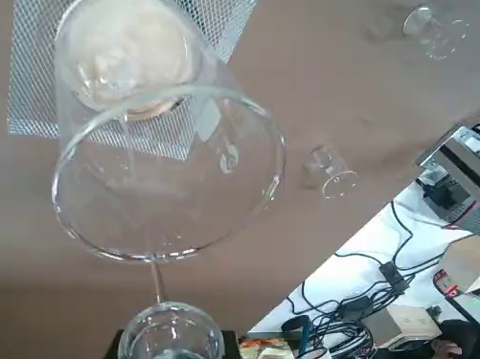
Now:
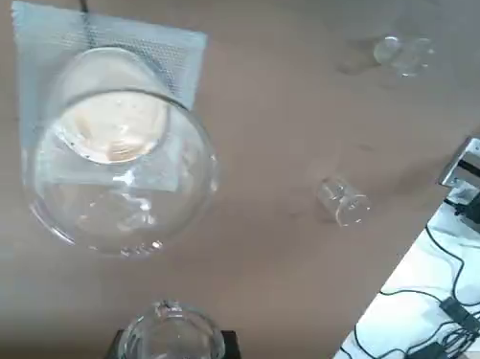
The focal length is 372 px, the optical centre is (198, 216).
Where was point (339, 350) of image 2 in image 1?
[285, 299]
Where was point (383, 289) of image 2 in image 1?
[338, 251]
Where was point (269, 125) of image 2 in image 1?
[278, 84]
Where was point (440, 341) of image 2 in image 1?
[370, 296]
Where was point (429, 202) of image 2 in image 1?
[403, 180]
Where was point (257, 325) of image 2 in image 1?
[218, 274]
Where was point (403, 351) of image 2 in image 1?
[338, 302]
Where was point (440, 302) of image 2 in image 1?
[380, 265]
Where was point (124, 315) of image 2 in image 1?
[88, 257]
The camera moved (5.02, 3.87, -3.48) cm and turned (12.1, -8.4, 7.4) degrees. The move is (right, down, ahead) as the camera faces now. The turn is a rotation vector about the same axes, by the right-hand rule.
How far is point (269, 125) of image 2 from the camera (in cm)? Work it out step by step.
In image 1: (278, 84)
Lens distortion: small
Without the rotation = (278, 84) rotated by (-12.1, 8.4, -7.4) degrees = (319, 152)
Parallax in x = 319 - 269 = 50 px
Pixels from centre = 319 - 198 = 121 px
Depth = (focal length * move right - pixels from centre * move ahead) / parallax = (372 * 5.02 - 121 * (-3.48)) / 50 = (1867.44 - (-421.08)) / 50 = 2288.52 / 50 = 45.8 cm
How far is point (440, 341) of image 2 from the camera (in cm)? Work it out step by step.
In image 1: (370, 296)
Lens distortion: small
Without the rotation = (370, 296) rotated by (-12.1, 8.4, -7.4) degrees = (473, 364)
Parallax in x = 473 - 440 = 33 px
Pixels from centre = 473 - 198 = 275 px
Depth = (focal length * move right - pixels from centre * move ahead) / parallax = (372 * 5.02 - 275 * (-3.48)) / 33 = (1867.44 - (-957)) / 33 = 2824.44 / 33 = 85.6 cm
